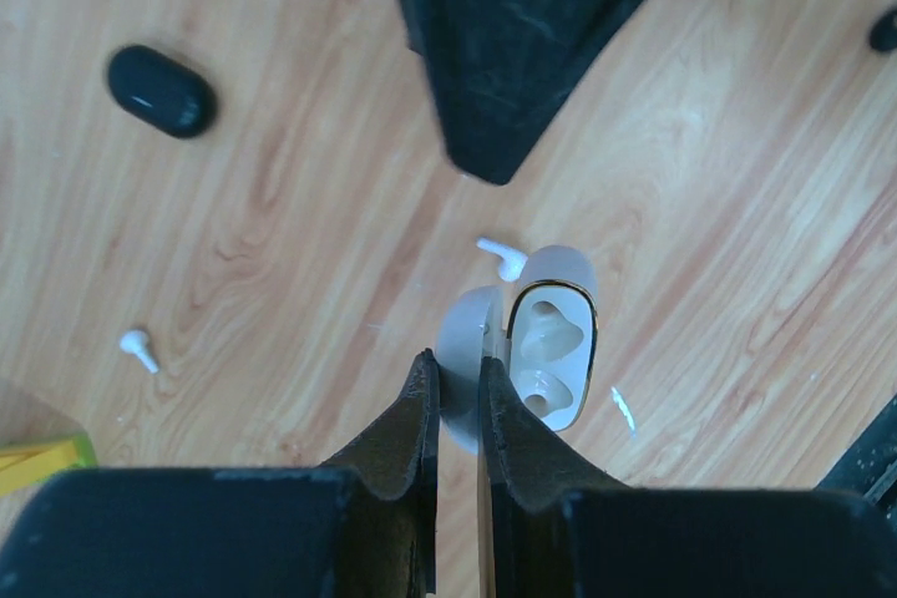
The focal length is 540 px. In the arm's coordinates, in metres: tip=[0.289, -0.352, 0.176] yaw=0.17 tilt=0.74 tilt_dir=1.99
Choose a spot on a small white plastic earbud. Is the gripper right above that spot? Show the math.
Small white plastic earbud: at (496, 248)
Spot straight below the gripper: (525, 287)
Error right in the image ≈ -0.016 m
Error up in the image ≈ 0.022 m
Image right, in the arm's axes = (cos(yaw), sin(yaw)) = (cos(0.17), sin(0.17)) = (0.986, 0.169)
Image up, in the arm's axes = (-sin(yaw), cos(yaw)) = (-0.169, 0.986)
Move = error right * image right + error up * image up = -0.016 * (0.986, 0.169) + 0.022 * (-0.169, 0.986) = (-0.019, 0.019) m
Goal = tip + move = (0.289, -0.352) + (-0.019, 0.019) = (0.270, -0.333) m
Distance to move = sqrt((-0.019)^2 + 0.019^2) = 0.027 m
Lined up (within 0.02 m)? 0.027 >= 0.02, so no
